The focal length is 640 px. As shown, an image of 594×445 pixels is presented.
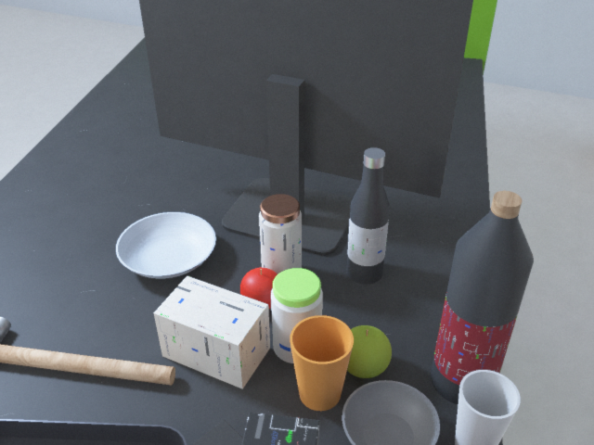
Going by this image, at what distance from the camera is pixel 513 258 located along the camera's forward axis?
704mm

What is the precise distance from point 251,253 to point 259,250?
1.6 cm

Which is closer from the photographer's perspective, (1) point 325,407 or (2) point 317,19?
(1) point 325,407

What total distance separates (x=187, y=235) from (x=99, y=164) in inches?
12.73

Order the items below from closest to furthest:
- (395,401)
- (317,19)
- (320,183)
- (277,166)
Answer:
1. (395,401)
2. (317,19)
3. (277,166)
4. (320,183)

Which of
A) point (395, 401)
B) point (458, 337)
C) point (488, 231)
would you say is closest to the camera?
point (488, 231)

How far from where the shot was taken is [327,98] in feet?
3.278

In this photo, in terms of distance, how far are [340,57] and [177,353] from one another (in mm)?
491

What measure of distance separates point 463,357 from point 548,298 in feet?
5.352

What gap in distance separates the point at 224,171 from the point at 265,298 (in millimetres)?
415

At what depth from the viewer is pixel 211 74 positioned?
105.7cm

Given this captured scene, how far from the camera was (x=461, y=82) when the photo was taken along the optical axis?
5.282 ft

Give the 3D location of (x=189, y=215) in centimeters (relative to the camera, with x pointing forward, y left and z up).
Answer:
(112.2, 18.8, 1.2)

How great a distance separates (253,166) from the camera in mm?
1309

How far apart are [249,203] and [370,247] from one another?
0.299 m

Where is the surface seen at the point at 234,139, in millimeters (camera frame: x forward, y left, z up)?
(1119, 110, 146)

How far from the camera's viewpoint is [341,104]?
0.995 meters

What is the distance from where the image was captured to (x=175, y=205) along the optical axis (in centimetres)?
120.5

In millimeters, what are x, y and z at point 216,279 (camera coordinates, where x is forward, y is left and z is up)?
(1045, 131, -93)

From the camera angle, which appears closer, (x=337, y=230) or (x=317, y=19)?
(x=317, y=19)

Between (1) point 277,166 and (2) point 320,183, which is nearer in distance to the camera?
(1) point 277,166

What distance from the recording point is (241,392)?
2.853 feet

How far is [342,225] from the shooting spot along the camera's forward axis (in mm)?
1139
